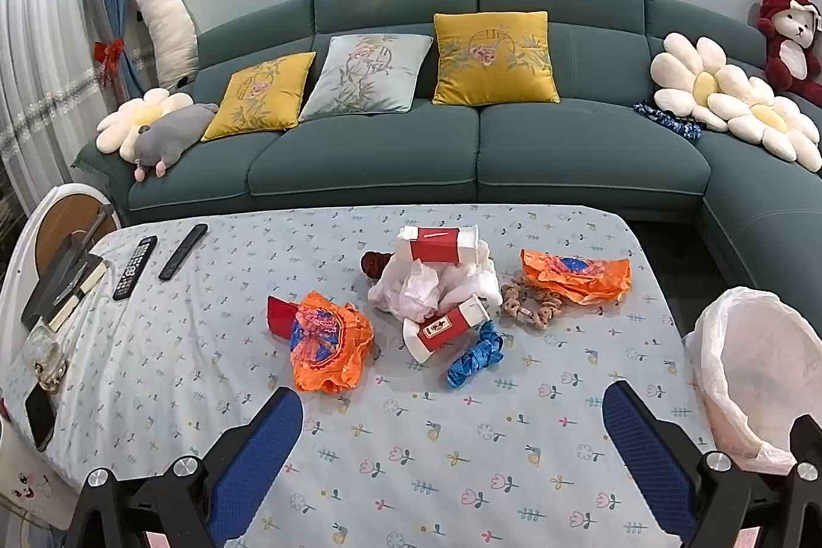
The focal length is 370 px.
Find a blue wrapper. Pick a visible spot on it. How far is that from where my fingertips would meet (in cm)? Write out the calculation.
Where the fingertips would meet: pixel (449, 374), depth: about 13.1 cm
Blue wrapper: pixel (474, 361), depth: about 37.0 cm
Forward = object depth - fingertip depth = 37.0 - 13.1 = 23.9 cm
Right of the fingertips: about 2.5 cm
Down from the fingertips: about 5.0 cm
Straight-line distance = sqrt(forward^2 + right^2 + down^2) = sqrt(23.9^2 + 2.5^2 + 5.0^2) = 24.5 cm
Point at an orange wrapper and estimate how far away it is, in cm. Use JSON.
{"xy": [327, 348], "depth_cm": 37.2}
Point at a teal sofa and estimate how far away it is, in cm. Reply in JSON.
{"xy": [478, 159], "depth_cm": 93.8}
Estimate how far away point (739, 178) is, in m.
0.766
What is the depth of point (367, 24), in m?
1.235
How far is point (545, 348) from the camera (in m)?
0.395
